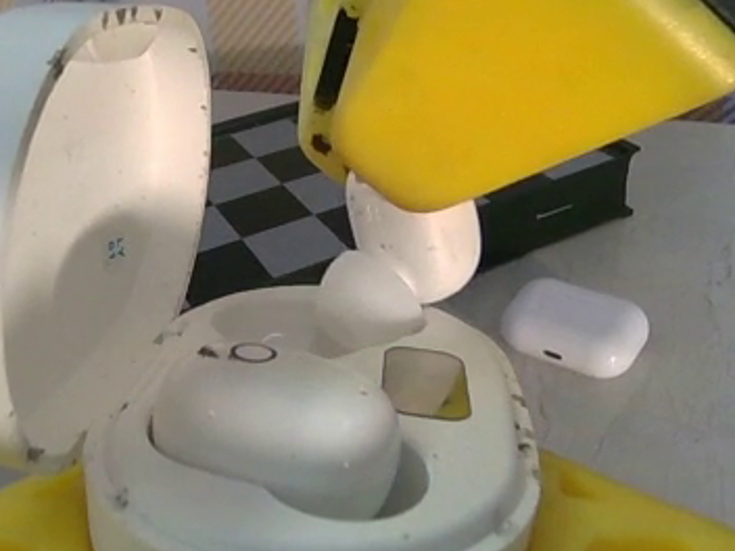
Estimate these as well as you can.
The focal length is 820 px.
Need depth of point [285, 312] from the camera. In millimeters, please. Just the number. 95
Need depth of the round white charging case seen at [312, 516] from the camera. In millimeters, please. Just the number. 59
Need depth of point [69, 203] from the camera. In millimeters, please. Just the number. 78
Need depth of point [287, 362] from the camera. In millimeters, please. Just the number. 69
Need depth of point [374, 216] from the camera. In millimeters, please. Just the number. 103
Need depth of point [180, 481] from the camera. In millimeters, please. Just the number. 62
